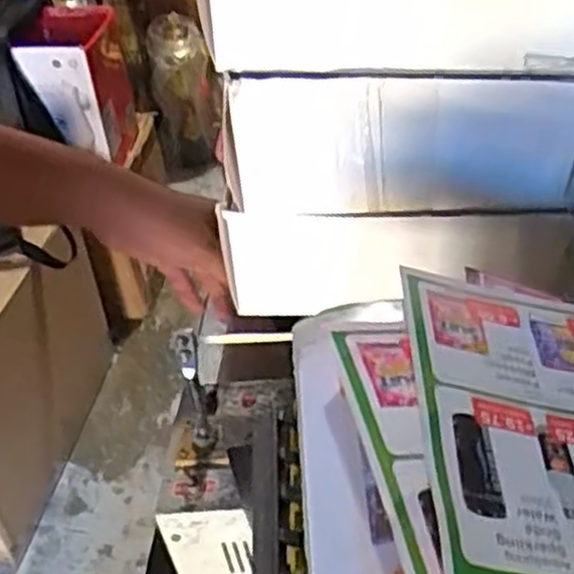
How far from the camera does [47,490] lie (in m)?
1.74

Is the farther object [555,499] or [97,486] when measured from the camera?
[97,486]

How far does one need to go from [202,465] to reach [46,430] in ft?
4.27

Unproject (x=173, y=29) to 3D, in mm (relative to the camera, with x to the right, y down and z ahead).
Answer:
(-380, -867, 2609)

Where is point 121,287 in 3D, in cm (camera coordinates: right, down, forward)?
(-42.6, -0.3, 206.3)

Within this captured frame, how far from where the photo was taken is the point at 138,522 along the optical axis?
1.62 meters

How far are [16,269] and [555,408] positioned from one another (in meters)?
1.50

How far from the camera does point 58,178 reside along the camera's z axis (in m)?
0.54

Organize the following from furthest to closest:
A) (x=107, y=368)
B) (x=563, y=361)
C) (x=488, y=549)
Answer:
(x=107, y=368), (x=563, y=361), (x=488, y=549)

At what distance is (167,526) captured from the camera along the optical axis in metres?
0.54

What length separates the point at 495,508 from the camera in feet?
0.58

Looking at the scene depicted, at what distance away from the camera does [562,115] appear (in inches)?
12.35

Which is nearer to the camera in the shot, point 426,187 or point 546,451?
point 546,451

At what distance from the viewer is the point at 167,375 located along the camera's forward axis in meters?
1.97

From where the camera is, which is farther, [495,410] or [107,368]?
[107,368]

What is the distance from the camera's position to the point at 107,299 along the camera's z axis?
80.48 inches

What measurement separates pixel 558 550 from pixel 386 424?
0.05 metres

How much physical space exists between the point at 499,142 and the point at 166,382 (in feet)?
5.54

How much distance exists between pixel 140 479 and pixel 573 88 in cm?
151.7

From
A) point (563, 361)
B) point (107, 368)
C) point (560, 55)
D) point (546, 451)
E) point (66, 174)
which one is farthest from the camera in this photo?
point (107, 368)

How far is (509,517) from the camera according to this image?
0.580ft

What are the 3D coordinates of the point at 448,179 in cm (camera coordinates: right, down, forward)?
(7.4, -4.9, 34.7)
